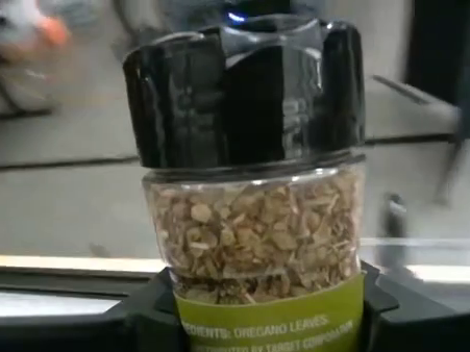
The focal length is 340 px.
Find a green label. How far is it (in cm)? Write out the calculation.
Location: (287, 336)
Opposite edges: (190, 344), (360, 324)
Size in the image = √((360 - 190)² + (344 - 324)²) = 171 px
Physical size ≈ 3.2 cm
Depth = focal length · physical size / size in the image = 340 · 3.2 / 171 = 6.4 cm
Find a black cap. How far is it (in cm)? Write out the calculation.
Location: (256, 105)
Opposite edges: (238, 25), (255, 163)
Size in the image = √((255 - 238)² + (163 - 25)²) = 139 px
Physical size ≈ 2.3 cm
Depth = focal length · physical size / size in the image = 340 · 2.3 / 139 = 5.6 cm
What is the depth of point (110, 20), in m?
2.867
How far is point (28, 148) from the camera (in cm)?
233.4
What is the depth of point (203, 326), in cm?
6.0
